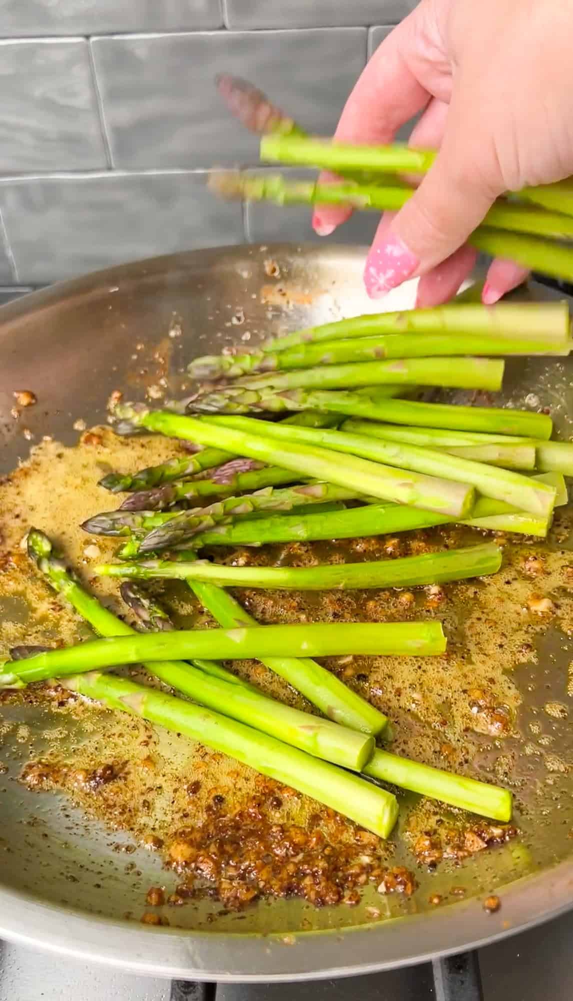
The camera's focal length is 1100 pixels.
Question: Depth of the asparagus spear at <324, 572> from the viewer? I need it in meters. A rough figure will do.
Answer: 0.43 meters

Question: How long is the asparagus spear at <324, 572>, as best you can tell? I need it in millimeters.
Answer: 160 millimeters

